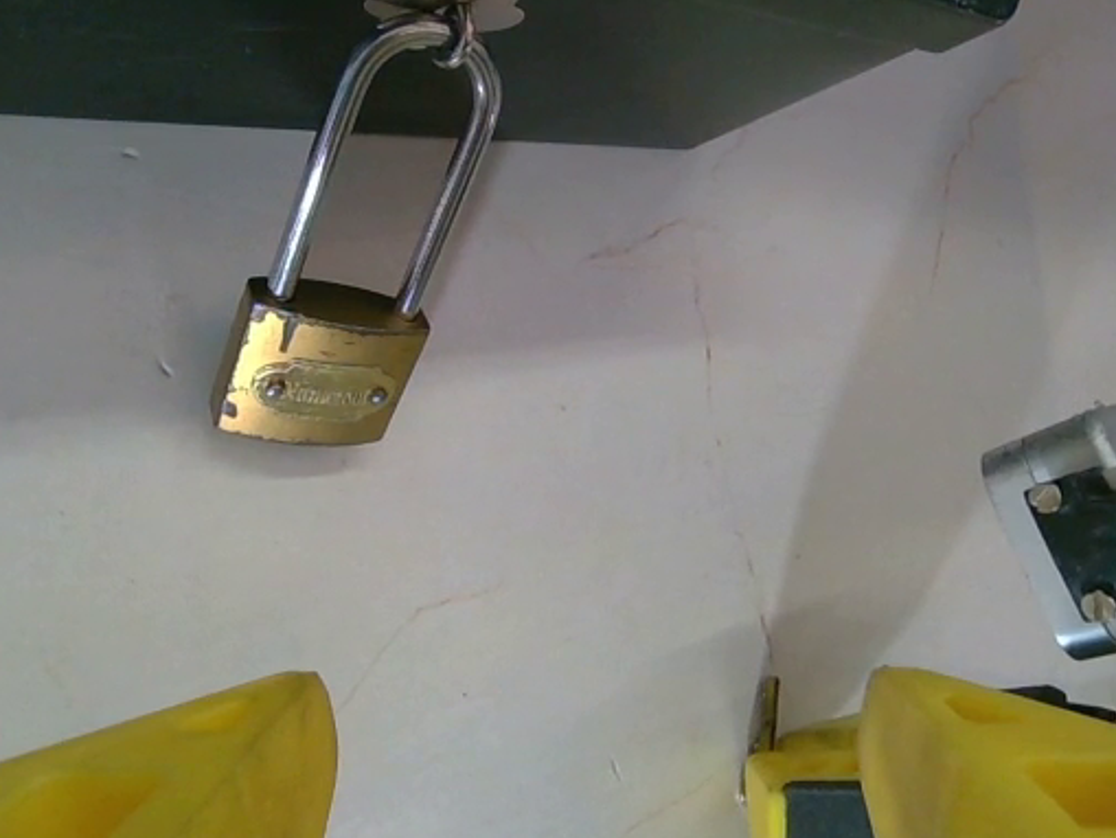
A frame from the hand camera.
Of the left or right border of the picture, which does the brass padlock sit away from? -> Right.
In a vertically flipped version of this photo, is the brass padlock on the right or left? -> Left.
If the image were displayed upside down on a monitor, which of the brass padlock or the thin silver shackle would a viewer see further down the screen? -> The thin silver shackle.
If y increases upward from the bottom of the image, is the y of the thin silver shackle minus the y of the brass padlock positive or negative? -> Positive.
